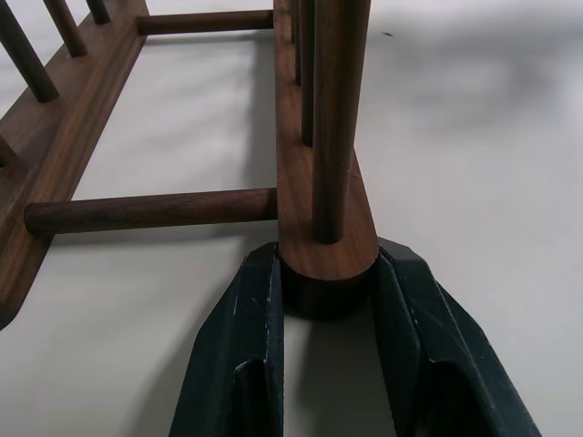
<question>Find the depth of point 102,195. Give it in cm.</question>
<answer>13.3 centimetres</answer>
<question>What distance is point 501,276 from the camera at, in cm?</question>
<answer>10.0 centimetres</answer>
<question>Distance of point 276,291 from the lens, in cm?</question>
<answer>7.7 centimetres</answer>
